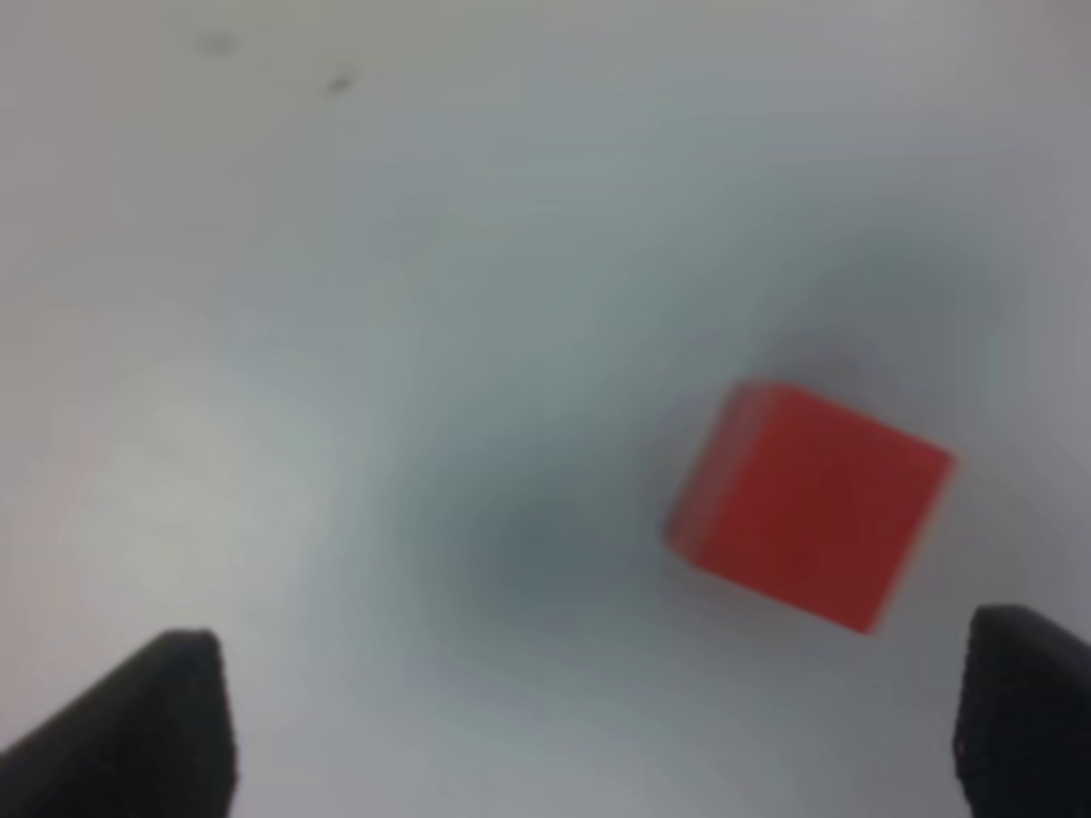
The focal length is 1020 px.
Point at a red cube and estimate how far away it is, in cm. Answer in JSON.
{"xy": [805, 503], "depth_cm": 21.0}
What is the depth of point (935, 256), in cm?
25.6
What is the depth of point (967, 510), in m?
0.259
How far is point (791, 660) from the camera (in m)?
0.257
